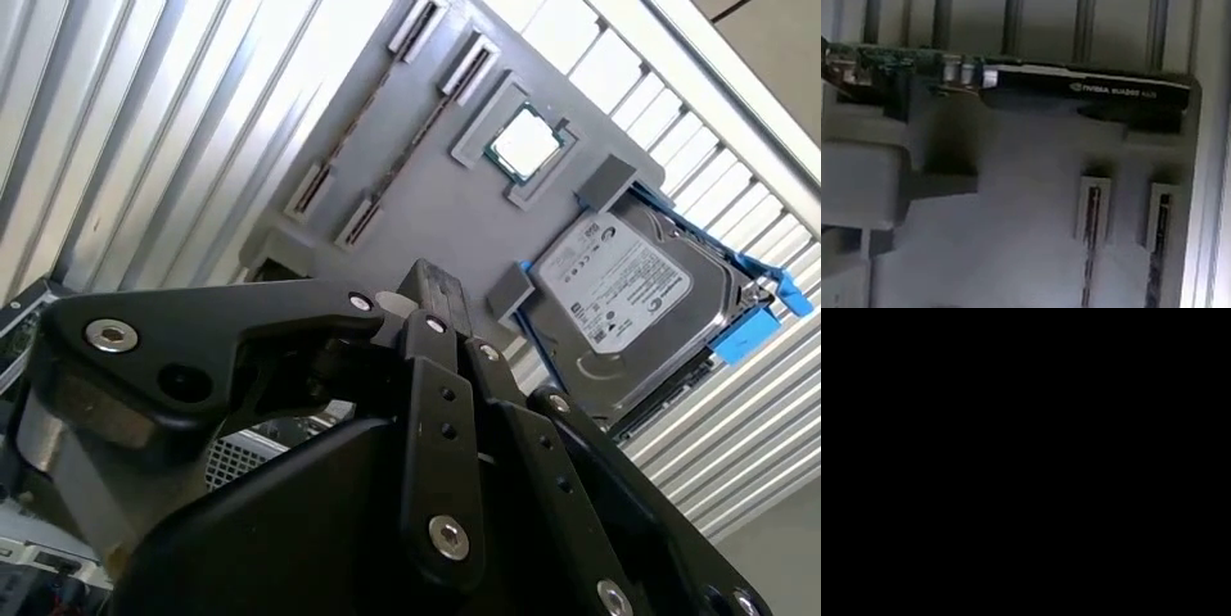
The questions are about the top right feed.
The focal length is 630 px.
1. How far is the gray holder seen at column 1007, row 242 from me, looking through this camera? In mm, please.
340 millimetres
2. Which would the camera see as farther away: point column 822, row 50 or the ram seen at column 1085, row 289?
the ram seen at column 1085, row 289
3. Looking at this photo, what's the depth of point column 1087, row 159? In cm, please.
33.7 centimetres
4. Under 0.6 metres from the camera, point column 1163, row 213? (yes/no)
yes
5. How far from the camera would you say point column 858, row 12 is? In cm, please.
35.9 centimetres
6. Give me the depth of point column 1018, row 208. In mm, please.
340 millimetres
